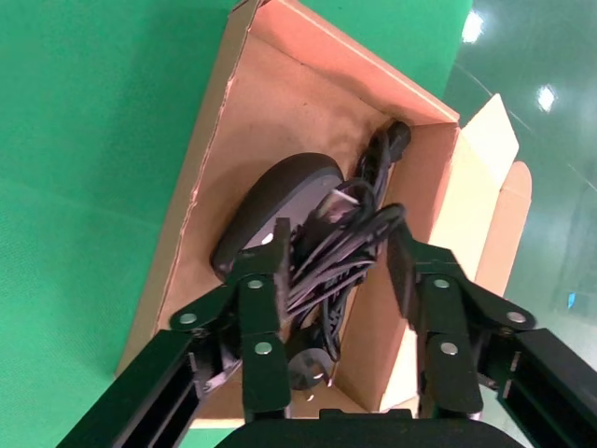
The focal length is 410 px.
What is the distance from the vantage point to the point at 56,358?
0.687 ft

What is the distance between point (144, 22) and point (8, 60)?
64mm

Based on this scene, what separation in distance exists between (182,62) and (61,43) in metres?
0.057

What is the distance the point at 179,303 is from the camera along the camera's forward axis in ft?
0.785

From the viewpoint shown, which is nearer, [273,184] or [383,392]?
[273,184]

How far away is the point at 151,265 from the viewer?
0.227 meters

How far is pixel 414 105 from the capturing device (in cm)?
27.8

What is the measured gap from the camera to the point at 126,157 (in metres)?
0.217

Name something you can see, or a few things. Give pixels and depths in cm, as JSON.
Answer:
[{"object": "mouse", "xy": [279, 200], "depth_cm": 24.3}]

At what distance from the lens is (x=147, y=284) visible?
0.225 meters

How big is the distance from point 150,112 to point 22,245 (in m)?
0.090

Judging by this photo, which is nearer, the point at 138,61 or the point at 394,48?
the point at 138,61

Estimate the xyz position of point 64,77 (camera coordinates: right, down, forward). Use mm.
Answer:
(-111, -69, 198)

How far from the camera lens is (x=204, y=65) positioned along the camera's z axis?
9.20 inches

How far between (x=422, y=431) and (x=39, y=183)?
7.92 inches

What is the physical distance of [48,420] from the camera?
0.210 m

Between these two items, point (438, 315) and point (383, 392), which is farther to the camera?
point (383, 392)

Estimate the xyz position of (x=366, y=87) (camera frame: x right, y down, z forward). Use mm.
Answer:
(46, -92, 273)
